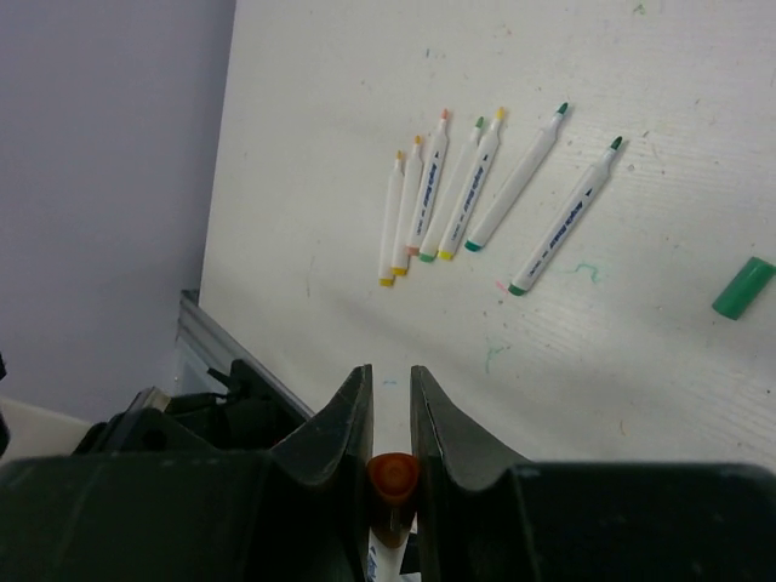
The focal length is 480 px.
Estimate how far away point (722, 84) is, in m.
0.235
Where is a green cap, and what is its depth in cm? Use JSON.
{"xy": [758, 272], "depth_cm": 22.1}
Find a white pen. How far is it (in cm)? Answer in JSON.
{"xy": [594, 178], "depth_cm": 27.5}
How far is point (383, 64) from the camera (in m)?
0.409
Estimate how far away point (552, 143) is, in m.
0.299
